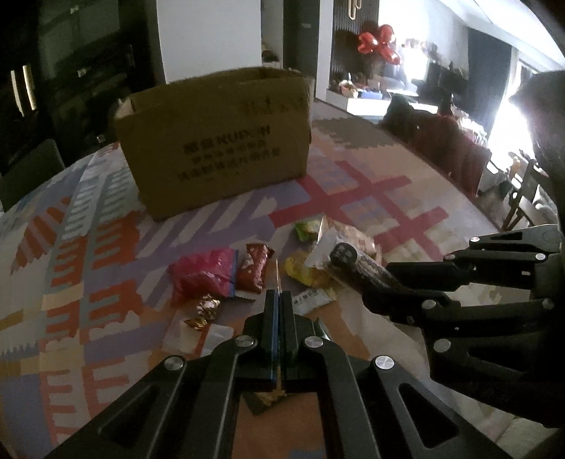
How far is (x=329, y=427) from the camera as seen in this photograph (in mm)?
43

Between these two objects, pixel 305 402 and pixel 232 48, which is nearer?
pixel 305 402

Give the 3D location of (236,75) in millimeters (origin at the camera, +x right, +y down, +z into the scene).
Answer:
(-73, -254, 305)

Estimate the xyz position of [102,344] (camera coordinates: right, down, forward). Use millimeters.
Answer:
(-186, 117, 156)

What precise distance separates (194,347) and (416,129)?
2.428 ft

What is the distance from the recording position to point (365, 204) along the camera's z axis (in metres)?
0.30

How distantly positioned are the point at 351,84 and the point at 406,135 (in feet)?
6.16

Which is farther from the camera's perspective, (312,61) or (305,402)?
(312,61)

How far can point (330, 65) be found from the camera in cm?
204.2

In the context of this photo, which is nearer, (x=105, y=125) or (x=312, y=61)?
(x=105, y=125)

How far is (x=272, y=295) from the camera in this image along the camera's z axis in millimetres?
114

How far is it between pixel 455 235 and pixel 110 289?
467 mm

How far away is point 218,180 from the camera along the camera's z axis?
27.5cm

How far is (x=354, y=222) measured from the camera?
27.6 centimetres

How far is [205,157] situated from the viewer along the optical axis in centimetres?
24.3

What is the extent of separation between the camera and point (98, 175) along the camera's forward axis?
375 millimetres

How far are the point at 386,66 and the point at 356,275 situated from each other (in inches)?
123.24

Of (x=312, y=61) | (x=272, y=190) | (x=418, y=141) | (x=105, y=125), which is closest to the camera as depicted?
(x=272, y=190)

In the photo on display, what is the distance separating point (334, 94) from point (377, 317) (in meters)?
2.56

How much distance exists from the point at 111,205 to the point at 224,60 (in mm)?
1240

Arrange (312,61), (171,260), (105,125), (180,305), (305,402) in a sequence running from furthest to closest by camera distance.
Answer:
(312,61)
(105,125)
(171,260)
(180,305)
(305,402)

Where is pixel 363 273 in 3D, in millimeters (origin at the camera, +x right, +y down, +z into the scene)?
(52, 28, 137)

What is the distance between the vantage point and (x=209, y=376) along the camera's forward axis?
5.8 cm
